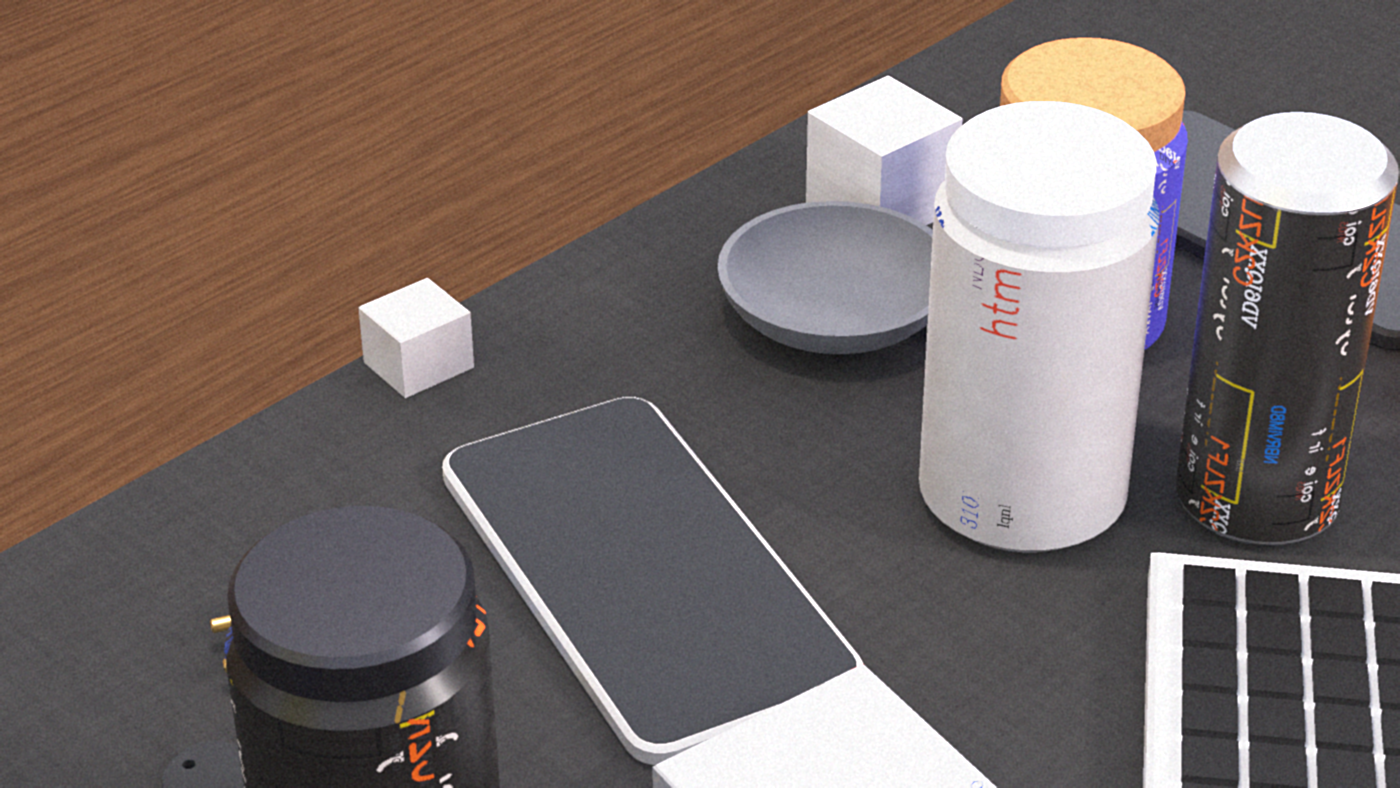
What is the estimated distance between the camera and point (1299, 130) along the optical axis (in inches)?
32.29

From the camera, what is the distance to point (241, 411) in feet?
7.53

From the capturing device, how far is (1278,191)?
2.610ft

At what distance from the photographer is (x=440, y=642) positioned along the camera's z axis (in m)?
0.67

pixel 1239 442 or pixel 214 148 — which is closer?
pixel 1239 442

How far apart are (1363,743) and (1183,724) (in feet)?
0.17

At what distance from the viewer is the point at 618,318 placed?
3.200ft

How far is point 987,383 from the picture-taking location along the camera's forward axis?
830 mm

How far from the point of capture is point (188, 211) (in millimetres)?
2540

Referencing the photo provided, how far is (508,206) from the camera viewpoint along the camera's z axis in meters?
2.54

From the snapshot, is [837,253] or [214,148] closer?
[837,253]

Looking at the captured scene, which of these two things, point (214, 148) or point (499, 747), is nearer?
point (499, 747)

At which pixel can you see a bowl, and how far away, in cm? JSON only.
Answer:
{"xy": [830, 276], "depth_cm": 98.9}

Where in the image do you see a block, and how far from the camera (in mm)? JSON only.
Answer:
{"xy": [880, 149], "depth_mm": 989}

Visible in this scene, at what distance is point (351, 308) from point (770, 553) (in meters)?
1.59

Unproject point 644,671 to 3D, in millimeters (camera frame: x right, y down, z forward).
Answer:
(-17, 83, 816)

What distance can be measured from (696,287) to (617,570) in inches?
6.63

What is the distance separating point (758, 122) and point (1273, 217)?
1.88 meters

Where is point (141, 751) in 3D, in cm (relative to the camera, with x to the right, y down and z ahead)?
(-16.4, 10.5, 80.2)
